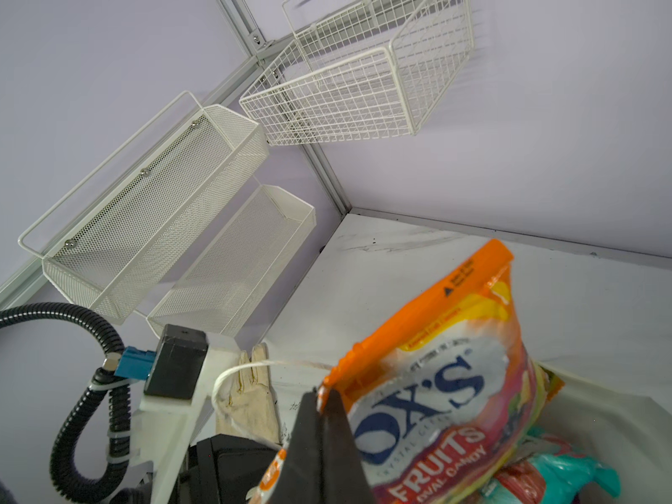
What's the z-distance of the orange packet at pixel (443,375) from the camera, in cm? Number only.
10.0

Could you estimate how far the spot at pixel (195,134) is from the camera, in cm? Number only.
47.4

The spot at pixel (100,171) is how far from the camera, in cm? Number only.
40.4

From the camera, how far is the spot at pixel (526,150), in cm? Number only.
41.8

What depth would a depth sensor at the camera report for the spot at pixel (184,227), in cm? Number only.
37.5

